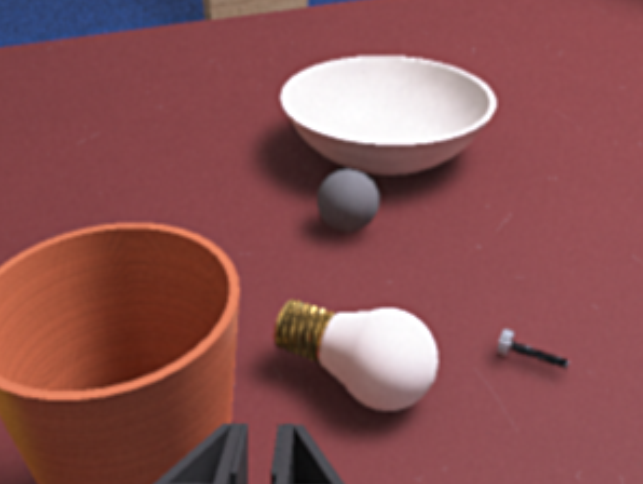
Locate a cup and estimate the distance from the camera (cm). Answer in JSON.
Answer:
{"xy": [102, 338], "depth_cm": 28.7}

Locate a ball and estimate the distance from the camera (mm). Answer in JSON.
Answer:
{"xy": [348, 202], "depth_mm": 441}

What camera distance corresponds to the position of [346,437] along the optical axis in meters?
0.33

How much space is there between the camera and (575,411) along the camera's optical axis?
0.34 m

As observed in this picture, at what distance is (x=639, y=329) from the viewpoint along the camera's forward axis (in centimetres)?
39.1

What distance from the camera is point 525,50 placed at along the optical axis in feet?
2.42

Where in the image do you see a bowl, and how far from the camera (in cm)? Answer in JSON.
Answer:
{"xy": [387, 111], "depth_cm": 59.2}

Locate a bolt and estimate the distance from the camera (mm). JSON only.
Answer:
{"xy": [527, 351], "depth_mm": 366}

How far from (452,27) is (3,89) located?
47.3 cm

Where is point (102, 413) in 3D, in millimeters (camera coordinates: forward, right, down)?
(206, -62, 48)

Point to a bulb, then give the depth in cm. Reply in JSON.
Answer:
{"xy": [363, 351], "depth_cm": 32.2}

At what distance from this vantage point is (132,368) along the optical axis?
299 mm

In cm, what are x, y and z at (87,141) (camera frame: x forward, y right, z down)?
(57.4, -18.7, -8.0)

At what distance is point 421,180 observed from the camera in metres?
0.52

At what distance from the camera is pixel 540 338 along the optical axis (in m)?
0.39

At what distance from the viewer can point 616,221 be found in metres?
0.48
